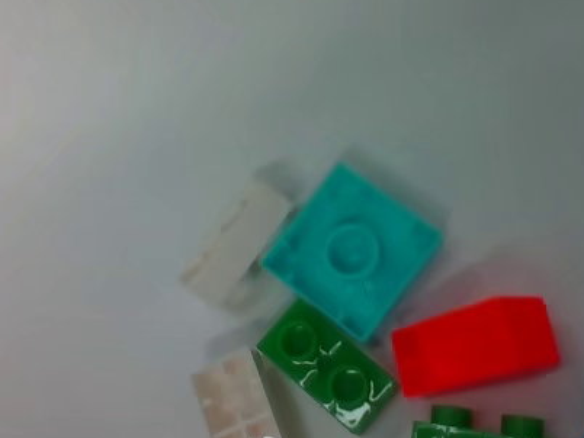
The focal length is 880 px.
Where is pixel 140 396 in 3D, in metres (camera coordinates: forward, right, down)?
(0.218, -0.036, 0.043)

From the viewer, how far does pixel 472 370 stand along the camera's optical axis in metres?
0.19

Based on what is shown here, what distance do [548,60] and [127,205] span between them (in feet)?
0.37

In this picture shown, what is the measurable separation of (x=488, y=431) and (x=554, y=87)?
85mm

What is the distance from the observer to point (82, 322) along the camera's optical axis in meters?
0.23

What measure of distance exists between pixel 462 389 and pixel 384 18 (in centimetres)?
9.8

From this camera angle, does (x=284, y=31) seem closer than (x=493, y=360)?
No

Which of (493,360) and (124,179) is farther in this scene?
(124,179)

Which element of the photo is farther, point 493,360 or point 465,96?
point 465,96

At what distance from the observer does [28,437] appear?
22.2 centimetres

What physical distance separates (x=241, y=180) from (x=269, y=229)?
19 millimetres

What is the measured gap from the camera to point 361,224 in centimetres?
20.7

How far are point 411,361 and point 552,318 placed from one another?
3.5 cm

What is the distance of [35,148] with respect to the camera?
242 millimetres

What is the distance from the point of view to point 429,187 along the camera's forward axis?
0.21 m

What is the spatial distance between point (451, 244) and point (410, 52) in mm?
52

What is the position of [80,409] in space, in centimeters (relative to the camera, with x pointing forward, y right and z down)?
(22.1, -5.1, 4.6)

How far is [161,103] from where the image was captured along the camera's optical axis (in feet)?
0.78

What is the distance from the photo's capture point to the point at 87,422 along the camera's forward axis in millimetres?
219

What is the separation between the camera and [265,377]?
20.8 cm

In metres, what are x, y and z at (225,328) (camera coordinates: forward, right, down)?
(0.217, -0.016, 0.027)
